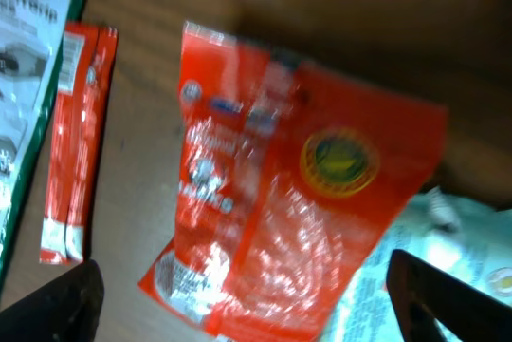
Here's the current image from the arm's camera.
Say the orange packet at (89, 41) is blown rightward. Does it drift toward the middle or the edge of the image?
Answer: the middle
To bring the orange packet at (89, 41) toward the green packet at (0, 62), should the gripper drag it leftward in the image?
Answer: yes
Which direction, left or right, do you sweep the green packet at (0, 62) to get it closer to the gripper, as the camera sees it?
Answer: right
